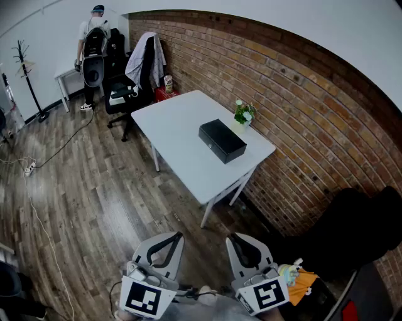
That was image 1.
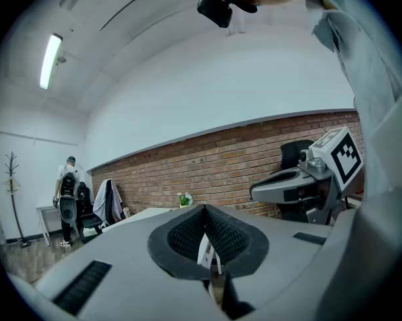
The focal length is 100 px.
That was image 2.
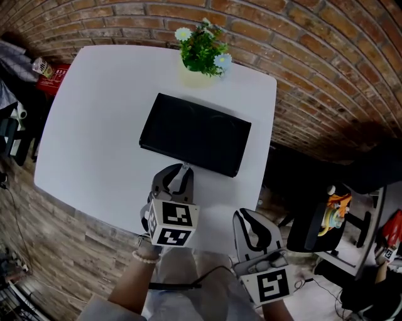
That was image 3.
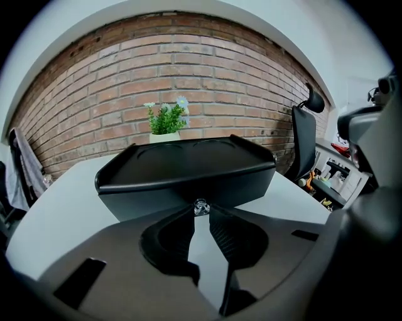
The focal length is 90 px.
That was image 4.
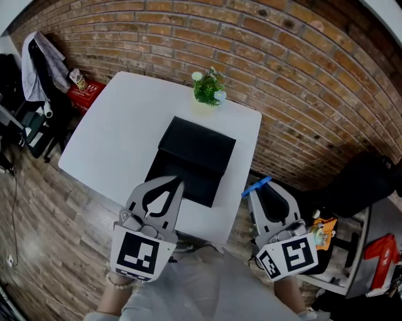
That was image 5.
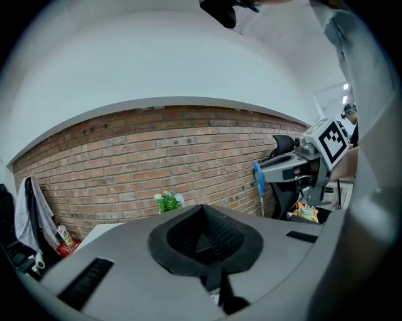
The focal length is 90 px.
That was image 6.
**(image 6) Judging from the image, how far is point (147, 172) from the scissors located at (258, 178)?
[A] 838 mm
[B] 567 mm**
[B]

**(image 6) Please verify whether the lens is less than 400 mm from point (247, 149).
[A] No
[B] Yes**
[A]

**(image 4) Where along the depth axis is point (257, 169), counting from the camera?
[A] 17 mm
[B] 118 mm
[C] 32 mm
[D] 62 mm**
[B]

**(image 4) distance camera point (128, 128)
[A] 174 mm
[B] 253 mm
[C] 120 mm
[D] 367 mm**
[D]

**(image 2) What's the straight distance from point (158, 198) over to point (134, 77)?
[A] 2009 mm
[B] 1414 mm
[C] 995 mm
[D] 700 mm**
[A]

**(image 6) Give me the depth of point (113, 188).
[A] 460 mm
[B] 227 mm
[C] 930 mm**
[A]

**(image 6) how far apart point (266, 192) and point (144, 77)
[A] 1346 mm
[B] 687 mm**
[A]

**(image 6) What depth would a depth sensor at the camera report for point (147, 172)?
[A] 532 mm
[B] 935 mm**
[A]

